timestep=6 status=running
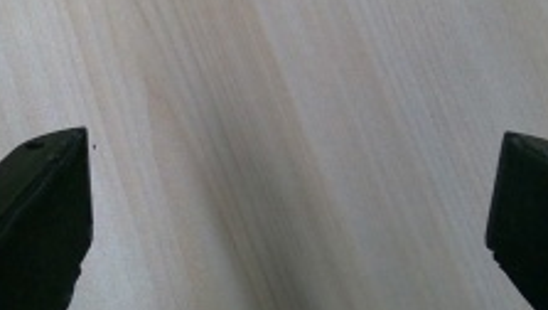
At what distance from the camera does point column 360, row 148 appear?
0.165 m

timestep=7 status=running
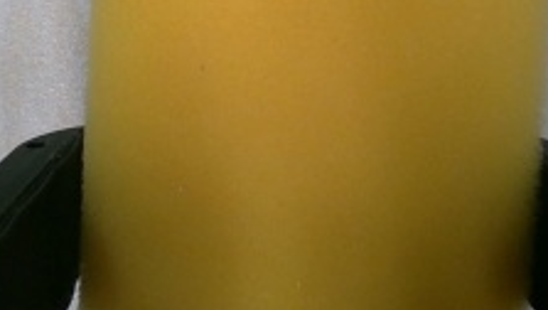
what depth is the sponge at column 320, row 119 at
0.071 m

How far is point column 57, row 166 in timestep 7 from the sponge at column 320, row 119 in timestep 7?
0.039 m

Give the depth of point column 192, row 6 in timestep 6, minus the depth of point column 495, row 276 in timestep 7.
0.084 m

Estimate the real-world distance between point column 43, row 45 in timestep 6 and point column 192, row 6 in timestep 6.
0.048 m

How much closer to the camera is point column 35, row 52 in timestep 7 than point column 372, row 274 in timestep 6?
0.058 m

